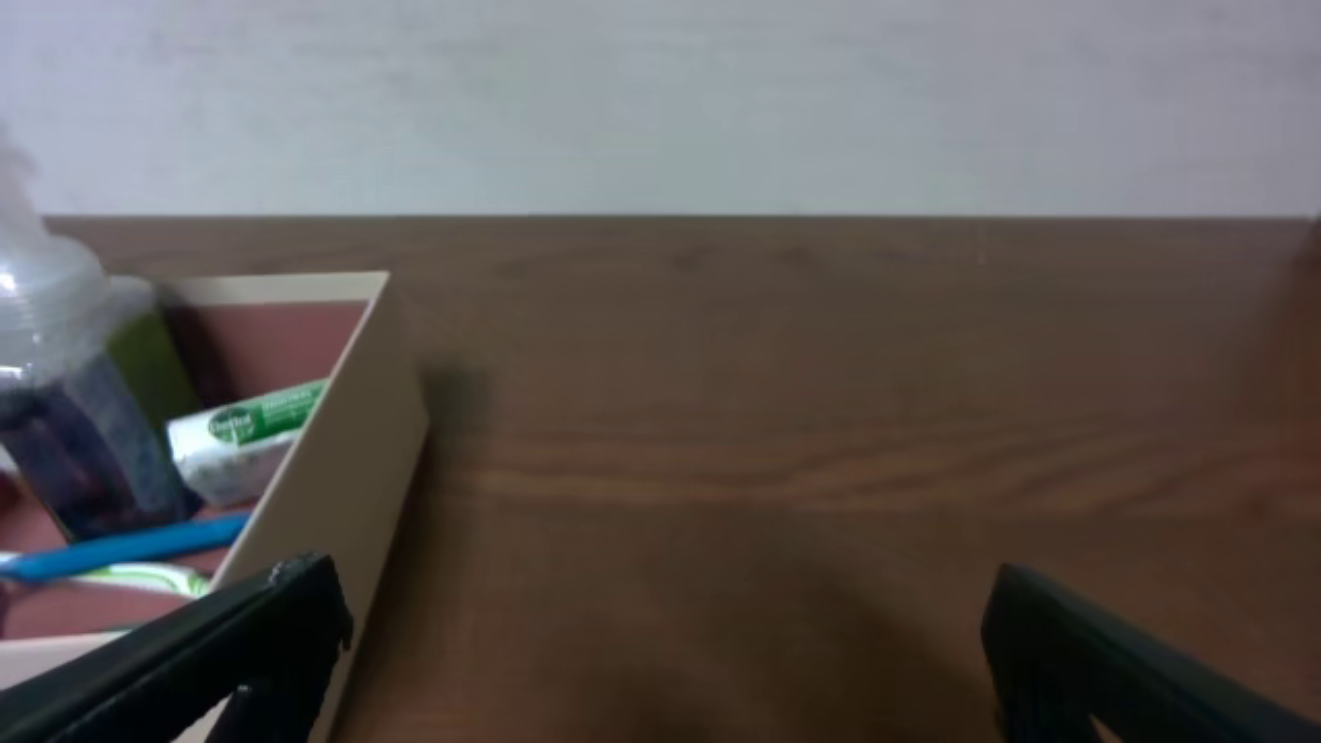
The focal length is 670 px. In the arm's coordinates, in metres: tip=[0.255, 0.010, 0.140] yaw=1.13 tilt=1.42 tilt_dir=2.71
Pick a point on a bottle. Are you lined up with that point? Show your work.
Bottle: pixel (93, 380)
Going straight down, the gripper lands: below the picture
Gap right in the picture ~ -0.215 m
Gap up in the picture ~ 0.144 m
Picture right, in the arm's axes = (cos(yaw), sin(yaw)) = (cos(1.13), sin(1.13)) = (0.427, 0.904)
Picture up, in the arm's axes = (-sin(yaw), cos(yaw)) = (-0.904, 0.427)
Move = gap right * picture right + gap up * picture up = -0.215 * (0.427, 0.904) + 0.144 * (-0.904, 0.427) = (-0.222, -0.133) m
New position = tip + move = (0.255, 0.010) + (-0.222, -0.133) = (0.033, -0.123) m
Length of the move = sqrt((-0.222)**2 + (-0.133)**2) = 0.259 m
Lined up (within 0.02 m)? 0.259 >= 0.02, so no
